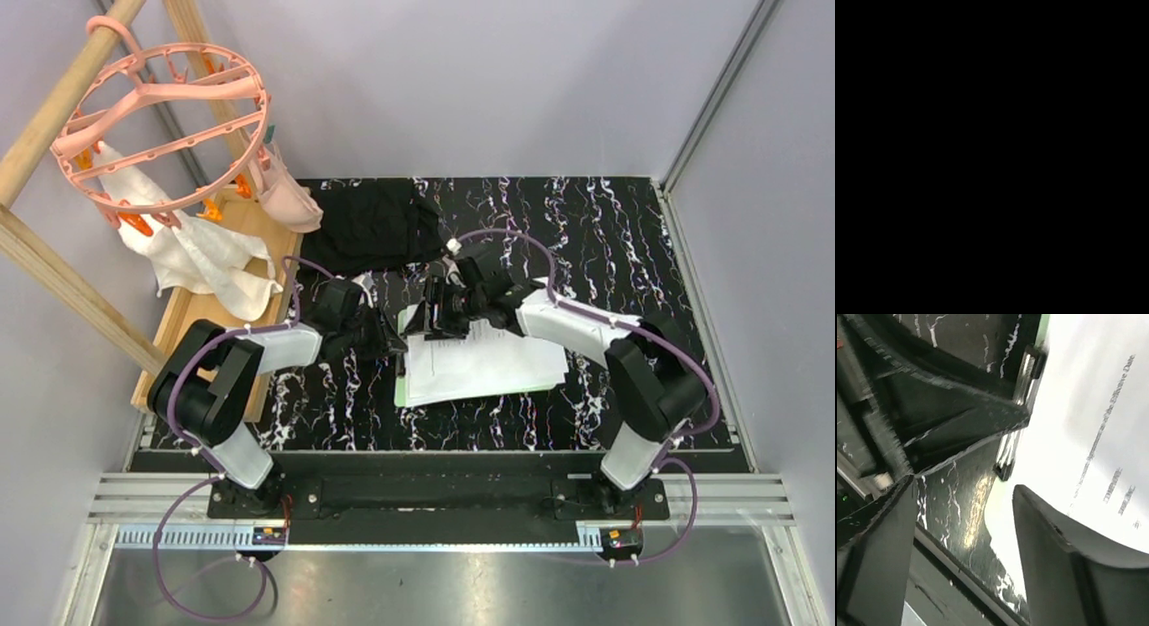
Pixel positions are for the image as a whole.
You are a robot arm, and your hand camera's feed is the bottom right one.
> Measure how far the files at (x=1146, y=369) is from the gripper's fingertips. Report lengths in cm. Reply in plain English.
I estimate 11.2 cm.
